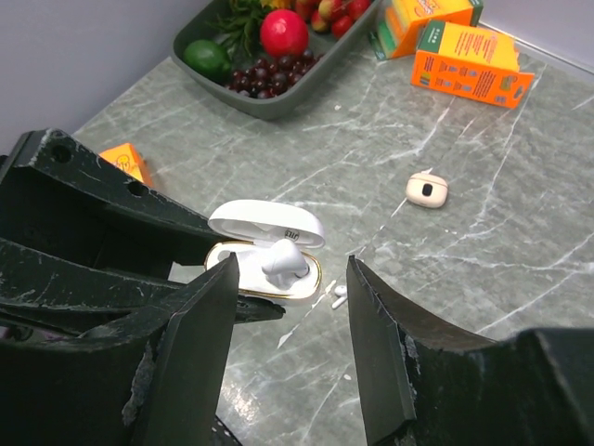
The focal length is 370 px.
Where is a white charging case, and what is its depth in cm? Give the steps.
Position in the image: (258, 223)
Edge pixels: (212, 247), (313, 256)
Size in pixels = √((313 − 212)² + (256 − 247)²) = 101 px
Actual size ≈ 4.7 cm
Depth = focal length × actual size ÷ size in pixels = 370 × 4.7 ÷ 101 = 17.2 cm
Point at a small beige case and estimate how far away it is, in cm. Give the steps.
Position in the image: (425, 190)
Edge pixels: (406, 185), (446, 195)
Size in pixels = √((446 − 406)² + (195 − 185)²) = 41 px
Actual size ≈ 5.3 cm
Depth = focal length × actual size ÷ size in pixels = 370 × 5.3 ÷ 41 = 47.8 cm
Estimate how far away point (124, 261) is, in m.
0.189
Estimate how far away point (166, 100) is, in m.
0.630
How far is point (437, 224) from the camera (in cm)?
48.9
